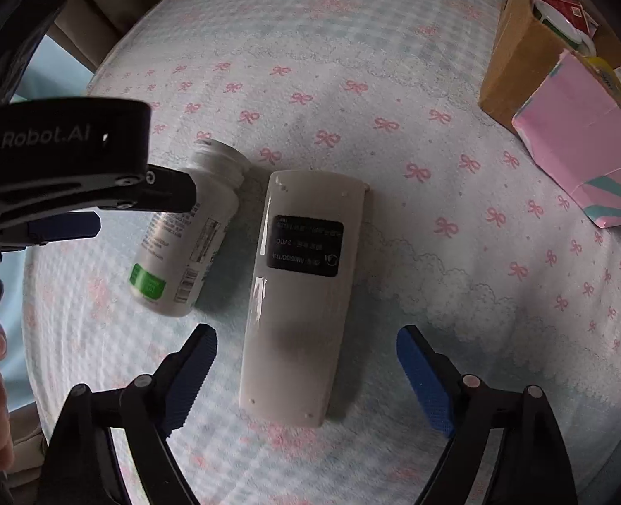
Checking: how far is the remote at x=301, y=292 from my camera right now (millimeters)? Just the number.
132
